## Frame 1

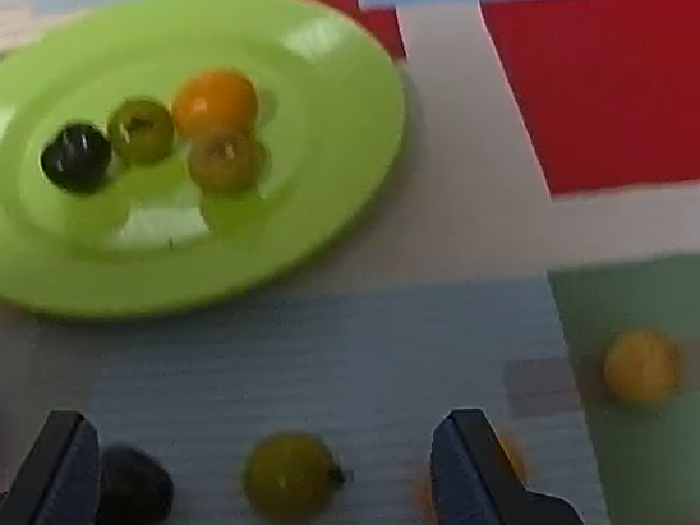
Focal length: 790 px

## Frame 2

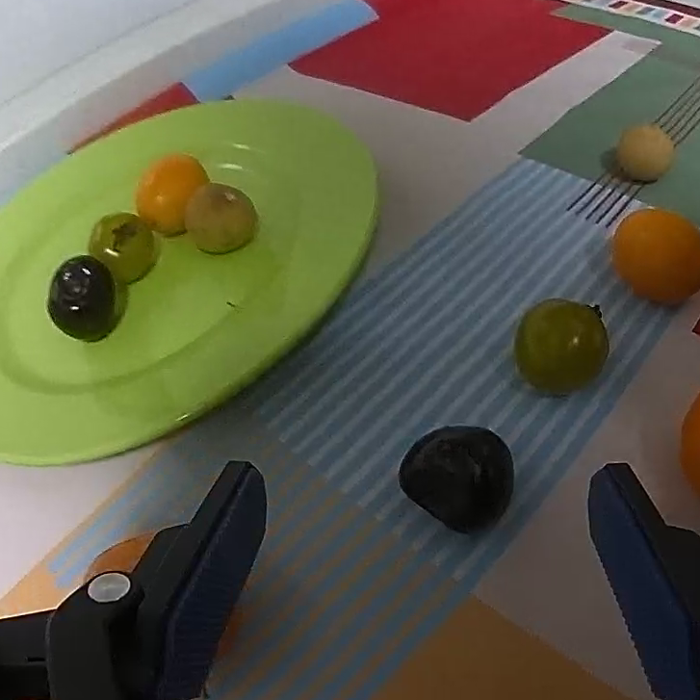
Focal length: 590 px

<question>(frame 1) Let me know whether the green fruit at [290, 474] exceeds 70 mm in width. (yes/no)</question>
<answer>No.</answer>
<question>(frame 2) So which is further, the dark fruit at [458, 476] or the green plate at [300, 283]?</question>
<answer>The green plate.</answer>
